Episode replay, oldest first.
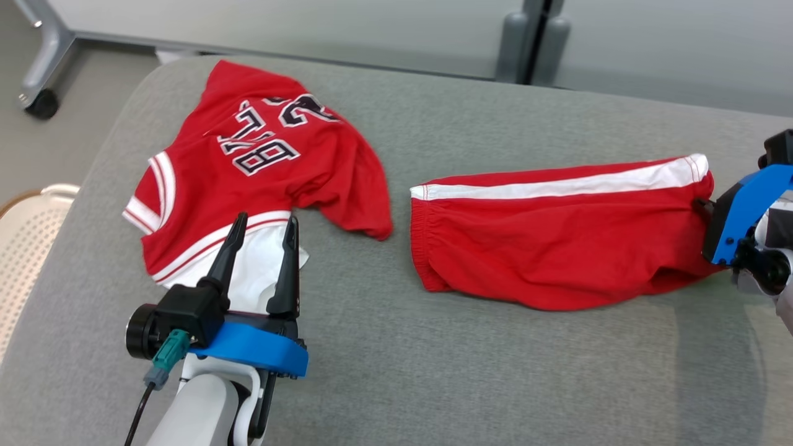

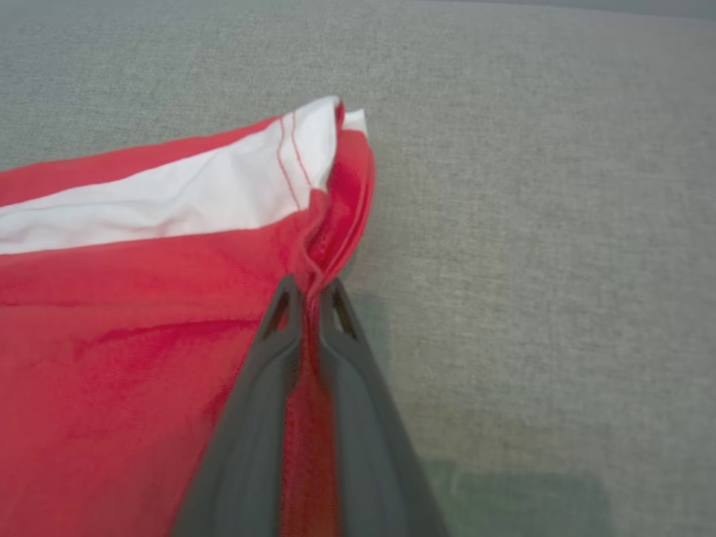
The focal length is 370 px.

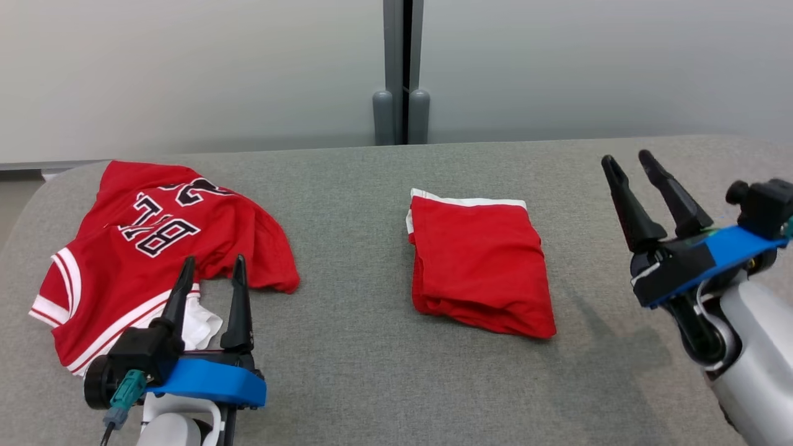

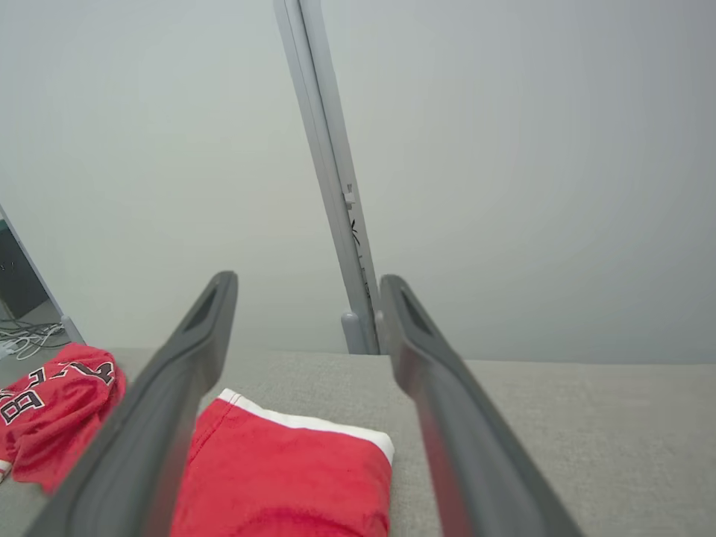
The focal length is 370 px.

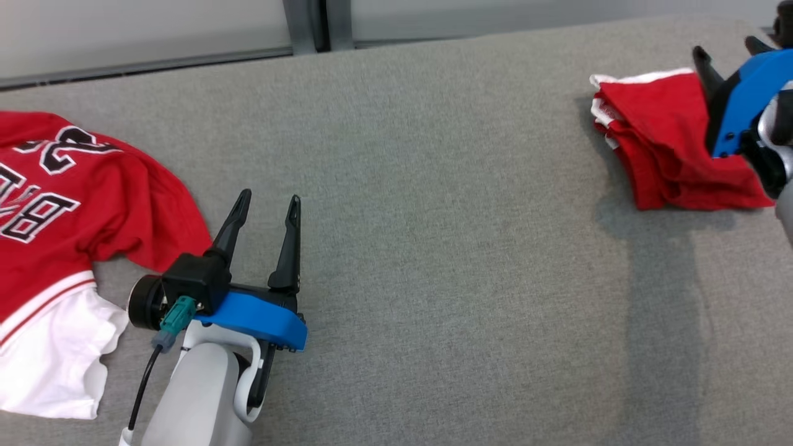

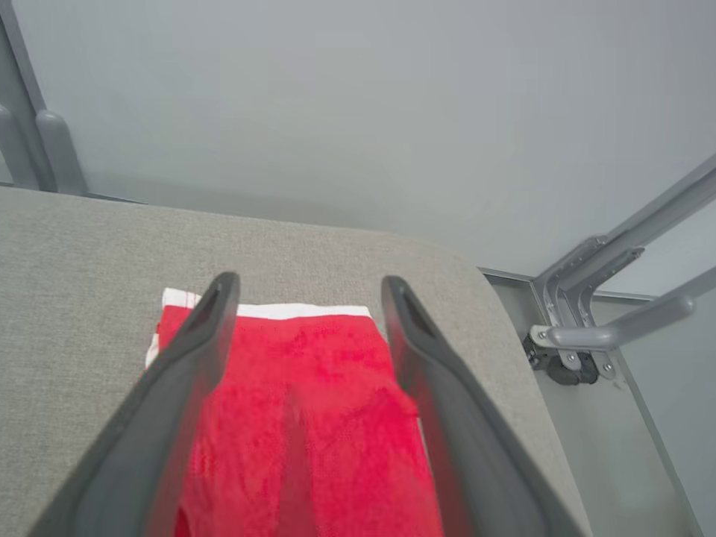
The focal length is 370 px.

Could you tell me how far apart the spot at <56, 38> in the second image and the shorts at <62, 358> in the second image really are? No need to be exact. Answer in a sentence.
They're about 0.20 meters apart.
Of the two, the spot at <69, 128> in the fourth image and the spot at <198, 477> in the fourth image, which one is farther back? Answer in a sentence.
The spot at <69, 128> in the fourth image lies farther out.
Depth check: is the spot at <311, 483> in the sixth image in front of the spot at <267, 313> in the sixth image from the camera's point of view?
yes
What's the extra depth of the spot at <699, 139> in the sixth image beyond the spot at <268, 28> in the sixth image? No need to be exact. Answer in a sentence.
The spot at <699, 139> in the sixth image is farther by 0.21 meters.
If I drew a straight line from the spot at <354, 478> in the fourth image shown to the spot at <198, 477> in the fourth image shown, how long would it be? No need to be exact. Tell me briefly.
roughly 0.11 meters
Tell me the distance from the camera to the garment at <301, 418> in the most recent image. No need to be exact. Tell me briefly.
Maybe 0.19 meters.
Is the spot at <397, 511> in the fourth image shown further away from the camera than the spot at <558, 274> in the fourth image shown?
no
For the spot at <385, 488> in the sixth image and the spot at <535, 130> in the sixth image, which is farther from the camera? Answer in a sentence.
The spot at <535, 130> in the sixth image is further.
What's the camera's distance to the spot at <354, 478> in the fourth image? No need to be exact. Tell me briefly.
Maybe 0.24 meters.
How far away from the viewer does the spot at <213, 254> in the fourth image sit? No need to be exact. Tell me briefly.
Estimated at 0.78 meters.
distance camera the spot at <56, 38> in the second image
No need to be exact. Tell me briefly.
About 0.19 meters.
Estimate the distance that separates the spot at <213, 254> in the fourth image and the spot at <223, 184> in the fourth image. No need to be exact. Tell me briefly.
About 0.17 meters apart.
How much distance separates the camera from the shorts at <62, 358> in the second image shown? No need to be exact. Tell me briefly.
Roughly 0.11 meters from the viewpoint.
